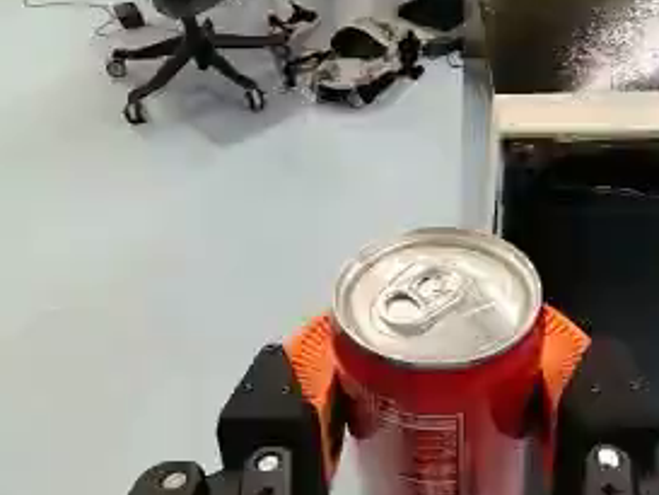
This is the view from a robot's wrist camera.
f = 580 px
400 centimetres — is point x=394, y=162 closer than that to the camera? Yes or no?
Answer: Yes
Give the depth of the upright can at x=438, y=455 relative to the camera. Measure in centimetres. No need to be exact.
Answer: Somewhere near 15 centimetres.
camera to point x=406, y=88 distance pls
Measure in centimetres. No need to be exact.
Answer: 207 centimetres or so.
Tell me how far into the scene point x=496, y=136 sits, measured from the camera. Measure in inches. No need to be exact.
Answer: Roughly 14 inches.
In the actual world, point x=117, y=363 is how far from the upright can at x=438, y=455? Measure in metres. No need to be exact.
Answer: Estimated: 1.26 metres.
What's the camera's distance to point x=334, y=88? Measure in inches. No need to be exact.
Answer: Estimated at 76 inches.
